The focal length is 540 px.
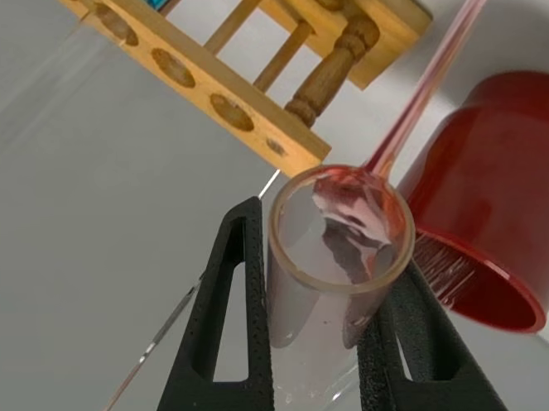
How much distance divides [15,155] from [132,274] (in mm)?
123

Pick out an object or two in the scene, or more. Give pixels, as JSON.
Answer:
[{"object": "thin red stream", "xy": [440, 65]}, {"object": "tube", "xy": [315, 314]}]

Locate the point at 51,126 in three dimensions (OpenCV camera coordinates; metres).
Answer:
(-0.168, -0.059, 0.402)

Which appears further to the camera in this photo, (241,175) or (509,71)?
(241,175)

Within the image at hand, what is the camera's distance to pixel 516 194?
202 millimetres

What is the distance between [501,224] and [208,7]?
237 millimetres

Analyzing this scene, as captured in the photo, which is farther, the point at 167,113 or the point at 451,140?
the point at 167,113

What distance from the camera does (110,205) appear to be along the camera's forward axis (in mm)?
405

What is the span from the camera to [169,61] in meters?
0.229

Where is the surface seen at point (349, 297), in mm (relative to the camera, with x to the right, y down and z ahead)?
(12, 15, 88)

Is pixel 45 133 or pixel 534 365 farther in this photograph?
pixel 534 365

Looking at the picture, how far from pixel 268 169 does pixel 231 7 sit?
144mm

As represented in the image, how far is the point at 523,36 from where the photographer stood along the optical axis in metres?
0.218

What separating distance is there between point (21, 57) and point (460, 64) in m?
0.319

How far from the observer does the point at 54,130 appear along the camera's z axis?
0.402 m

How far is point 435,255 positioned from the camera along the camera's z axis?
253 mm

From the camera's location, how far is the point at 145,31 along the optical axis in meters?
0.208

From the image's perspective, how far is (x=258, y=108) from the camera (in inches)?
8.29
